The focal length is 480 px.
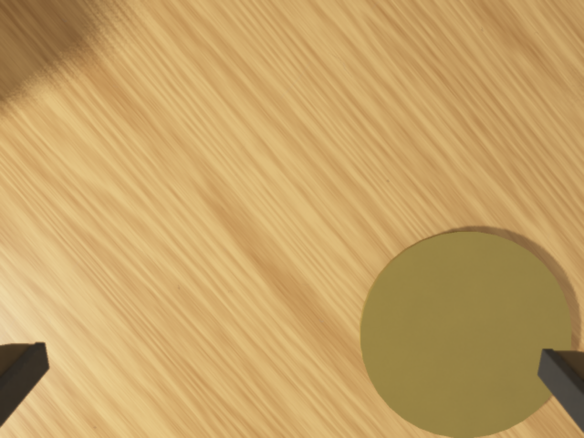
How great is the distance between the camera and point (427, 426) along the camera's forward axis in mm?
217

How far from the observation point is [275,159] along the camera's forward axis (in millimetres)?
216

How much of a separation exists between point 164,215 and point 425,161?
12.1cm

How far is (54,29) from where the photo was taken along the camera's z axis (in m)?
0.215

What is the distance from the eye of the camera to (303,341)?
220 millimetres

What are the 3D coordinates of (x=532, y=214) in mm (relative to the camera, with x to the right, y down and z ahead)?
(109, -2, 215)

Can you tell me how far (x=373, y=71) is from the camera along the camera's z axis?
213 millimetres

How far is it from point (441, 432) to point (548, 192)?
0.119 m

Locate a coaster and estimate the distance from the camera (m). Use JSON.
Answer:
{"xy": [463, 333], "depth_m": 0.214}

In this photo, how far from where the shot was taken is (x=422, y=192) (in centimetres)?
21.5

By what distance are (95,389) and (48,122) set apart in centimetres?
12.5

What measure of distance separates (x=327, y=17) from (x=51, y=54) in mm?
125

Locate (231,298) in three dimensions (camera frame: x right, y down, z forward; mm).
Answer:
(-28, 37, 220)

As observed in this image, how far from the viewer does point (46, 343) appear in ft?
0.731

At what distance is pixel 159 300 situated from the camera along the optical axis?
8.68 inches
